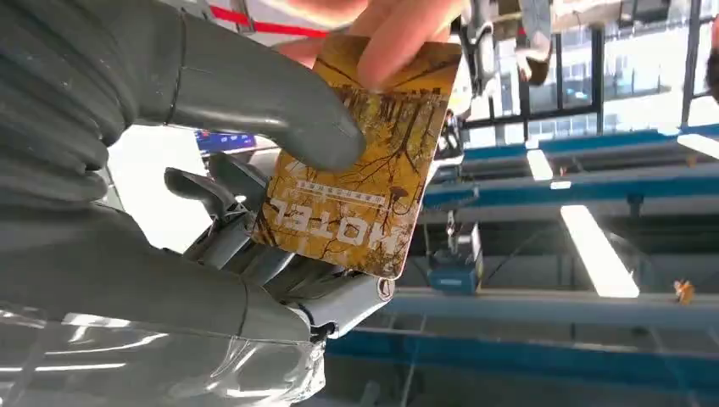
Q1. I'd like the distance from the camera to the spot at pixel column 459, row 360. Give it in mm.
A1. The camera is 1929 mm from the spot at pixel column 459, row 360.

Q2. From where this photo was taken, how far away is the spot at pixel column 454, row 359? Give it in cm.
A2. That's 193.4 cm.

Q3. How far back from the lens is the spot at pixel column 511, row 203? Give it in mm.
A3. I'd estimate 4014 mm.

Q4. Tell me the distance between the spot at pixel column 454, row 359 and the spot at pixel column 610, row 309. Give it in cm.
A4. They're about 84.8 cm apart.

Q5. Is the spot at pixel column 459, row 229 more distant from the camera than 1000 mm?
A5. yes

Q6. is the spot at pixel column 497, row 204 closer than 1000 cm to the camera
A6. yes

